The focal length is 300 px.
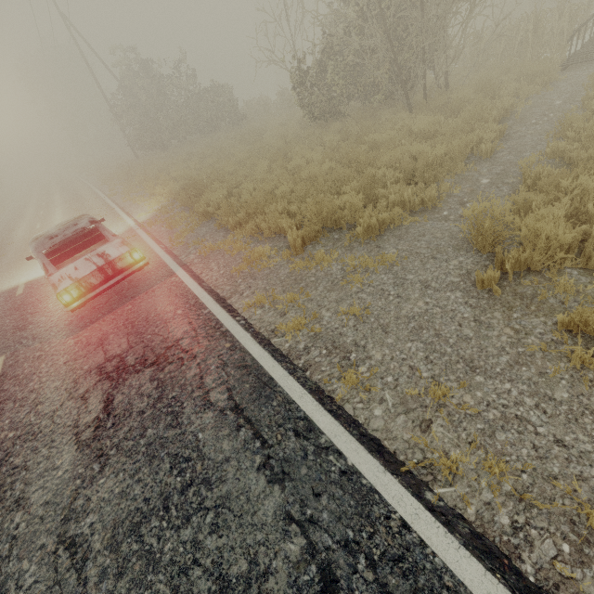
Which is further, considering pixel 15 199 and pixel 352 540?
pixel 15 199

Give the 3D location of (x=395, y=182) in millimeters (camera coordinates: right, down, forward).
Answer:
(2375, -2754, 7137)

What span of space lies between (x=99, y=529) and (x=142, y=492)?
410 millimetres

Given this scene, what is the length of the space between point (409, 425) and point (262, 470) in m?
1.43

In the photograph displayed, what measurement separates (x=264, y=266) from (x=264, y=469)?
386 cm

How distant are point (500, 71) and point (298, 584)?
16.1m

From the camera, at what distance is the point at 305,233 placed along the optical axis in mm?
5895

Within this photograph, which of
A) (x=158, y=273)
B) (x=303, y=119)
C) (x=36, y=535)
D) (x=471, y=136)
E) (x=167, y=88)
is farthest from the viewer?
(x=167, y=88)

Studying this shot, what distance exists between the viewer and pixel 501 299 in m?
3.61

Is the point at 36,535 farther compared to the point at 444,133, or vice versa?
the point at 444,133

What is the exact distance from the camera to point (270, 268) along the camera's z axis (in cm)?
581

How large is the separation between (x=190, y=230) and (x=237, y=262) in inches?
132

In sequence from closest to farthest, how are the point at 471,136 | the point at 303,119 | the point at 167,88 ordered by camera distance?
1. the point at 471,136
2. the point at 303,119
3. the point at 167,88

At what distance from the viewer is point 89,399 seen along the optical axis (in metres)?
4.07

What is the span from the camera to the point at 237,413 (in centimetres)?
326

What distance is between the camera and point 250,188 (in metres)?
9.19

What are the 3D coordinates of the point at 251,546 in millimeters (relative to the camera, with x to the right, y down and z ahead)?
(-353, 1914, 2281)

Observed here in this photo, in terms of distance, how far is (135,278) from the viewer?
271 inches

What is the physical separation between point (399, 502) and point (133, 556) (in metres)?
2.21

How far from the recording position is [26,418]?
163 inches

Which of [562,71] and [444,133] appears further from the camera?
[562,71]

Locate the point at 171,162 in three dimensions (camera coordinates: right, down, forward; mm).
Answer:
(-8184, -8728, 19328)
